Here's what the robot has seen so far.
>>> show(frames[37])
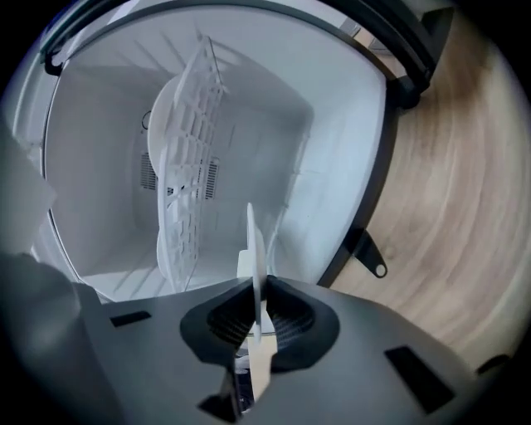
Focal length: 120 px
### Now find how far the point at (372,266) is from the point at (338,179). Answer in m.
0.09

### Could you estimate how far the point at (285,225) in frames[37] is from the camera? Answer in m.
0.22

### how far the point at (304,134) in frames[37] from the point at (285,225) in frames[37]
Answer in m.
0.17

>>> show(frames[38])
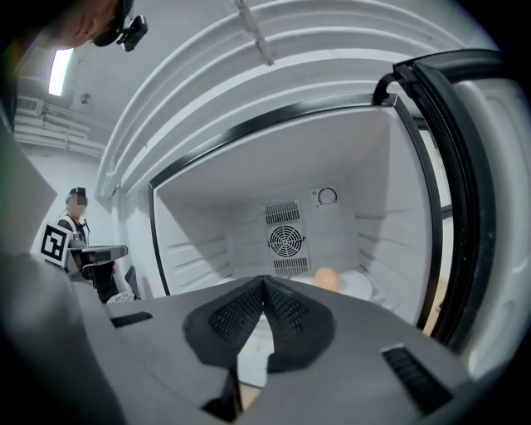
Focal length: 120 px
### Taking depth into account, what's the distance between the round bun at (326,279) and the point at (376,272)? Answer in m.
0.10

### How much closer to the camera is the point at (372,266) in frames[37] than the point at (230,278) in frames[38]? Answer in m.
0.24

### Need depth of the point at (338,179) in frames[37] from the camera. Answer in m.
0.11

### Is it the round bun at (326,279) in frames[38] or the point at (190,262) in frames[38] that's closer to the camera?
round bun at (326,279) in frames[38]

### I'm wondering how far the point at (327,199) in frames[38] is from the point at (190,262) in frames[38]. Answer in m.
0.34

